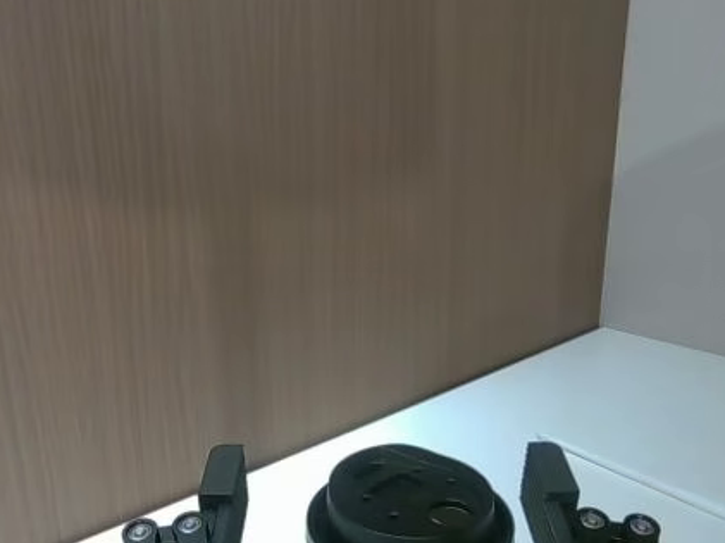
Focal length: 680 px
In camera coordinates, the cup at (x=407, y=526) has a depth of 264mm.
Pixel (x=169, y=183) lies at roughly 428mm from the camera.
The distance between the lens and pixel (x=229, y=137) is 448mm.
